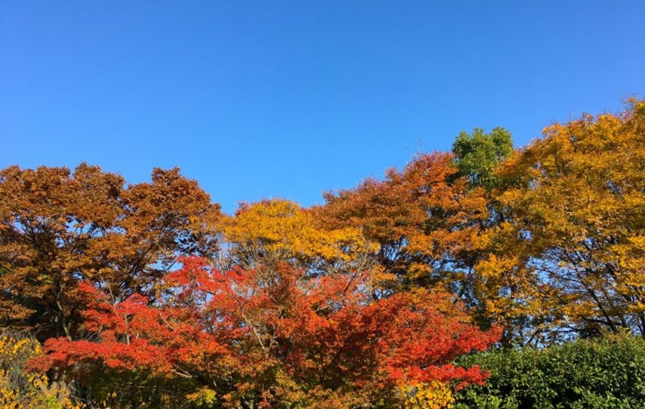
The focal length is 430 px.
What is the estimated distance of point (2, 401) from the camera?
6406 mm

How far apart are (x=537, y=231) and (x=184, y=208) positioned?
42.0ft

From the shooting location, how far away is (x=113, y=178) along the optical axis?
685 inches

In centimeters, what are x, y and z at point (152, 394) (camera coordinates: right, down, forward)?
(-405, 453, 1027)

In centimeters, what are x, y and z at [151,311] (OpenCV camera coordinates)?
(-412, 259, 1038)

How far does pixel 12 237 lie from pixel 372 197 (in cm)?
1335

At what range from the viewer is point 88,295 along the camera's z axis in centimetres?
1423

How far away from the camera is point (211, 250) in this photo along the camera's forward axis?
54.4ft

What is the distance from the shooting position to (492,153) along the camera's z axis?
18906 mm

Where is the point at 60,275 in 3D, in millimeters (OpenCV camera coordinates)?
(-9334, 2527, 15312)

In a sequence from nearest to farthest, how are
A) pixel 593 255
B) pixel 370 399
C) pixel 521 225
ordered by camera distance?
pixel 370 399
pixel 593 255
pixel 521 225

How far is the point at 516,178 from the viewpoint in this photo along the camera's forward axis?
54.3 ft

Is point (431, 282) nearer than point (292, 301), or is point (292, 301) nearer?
point (292, 301)

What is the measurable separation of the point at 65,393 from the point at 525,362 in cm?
1286

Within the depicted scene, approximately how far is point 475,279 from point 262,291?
10.7 metres

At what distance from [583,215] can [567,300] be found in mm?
2599

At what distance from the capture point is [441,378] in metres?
8.39

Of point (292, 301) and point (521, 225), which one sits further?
point (521, 225)

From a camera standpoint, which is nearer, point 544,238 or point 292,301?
point 292,301

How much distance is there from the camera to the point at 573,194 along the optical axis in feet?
40.0

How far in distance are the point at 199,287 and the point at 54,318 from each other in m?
10.7

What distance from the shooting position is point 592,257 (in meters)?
11.7

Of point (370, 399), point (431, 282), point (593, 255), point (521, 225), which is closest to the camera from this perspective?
point (370, 399)
